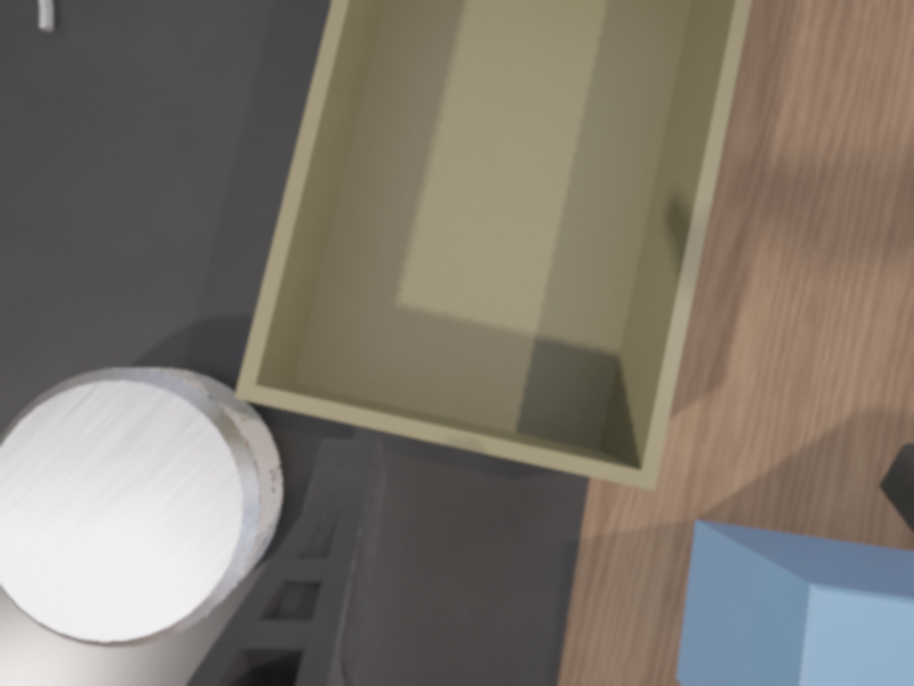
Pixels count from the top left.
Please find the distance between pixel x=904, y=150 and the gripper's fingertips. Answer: 22.4 cm
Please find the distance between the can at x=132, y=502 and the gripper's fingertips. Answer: 15.6 cm
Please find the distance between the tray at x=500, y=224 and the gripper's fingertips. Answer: 14.4 cm
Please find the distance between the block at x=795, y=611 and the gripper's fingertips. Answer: 10.4 cm
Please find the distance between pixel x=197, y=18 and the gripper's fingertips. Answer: 23.1 cm
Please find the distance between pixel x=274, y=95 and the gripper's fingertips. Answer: 19.8 cm
